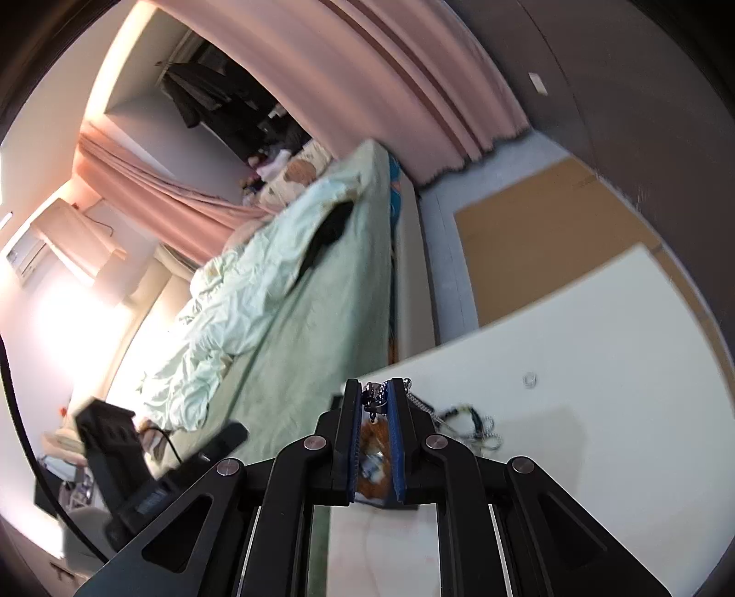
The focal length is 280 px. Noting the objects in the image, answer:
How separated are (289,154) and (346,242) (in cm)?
127.6

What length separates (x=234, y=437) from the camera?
0.173 meters

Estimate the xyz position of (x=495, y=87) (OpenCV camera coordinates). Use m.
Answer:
(0.622, -1.143, 0.967)

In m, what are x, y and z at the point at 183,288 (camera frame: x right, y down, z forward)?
(-1.623, -0.238, 2.050)

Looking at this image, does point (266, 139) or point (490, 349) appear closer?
point (490, 349)

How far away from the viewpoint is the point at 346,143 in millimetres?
1368

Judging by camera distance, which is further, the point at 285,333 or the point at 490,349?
the point at 285,333

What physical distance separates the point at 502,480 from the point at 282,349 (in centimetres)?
60.0

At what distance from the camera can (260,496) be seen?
0.061 meters

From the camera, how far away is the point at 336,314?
54.5 cm

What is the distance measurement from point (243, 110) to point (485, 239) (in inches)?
82.56

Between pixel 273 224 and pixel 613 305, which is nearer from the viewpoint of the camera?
pixel 613 305

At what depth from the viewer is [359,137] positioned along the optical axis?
132.9cm

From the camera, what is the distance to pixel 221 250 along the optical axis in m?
1.961

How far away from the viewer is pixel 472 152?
1264 millimetres

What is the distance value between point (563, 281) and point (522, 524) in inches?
33.51

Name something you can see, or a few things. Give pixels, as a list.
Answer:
- silver chain necklace (373, 398)

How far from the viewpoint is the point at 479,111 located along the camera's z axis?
1098 millimetres
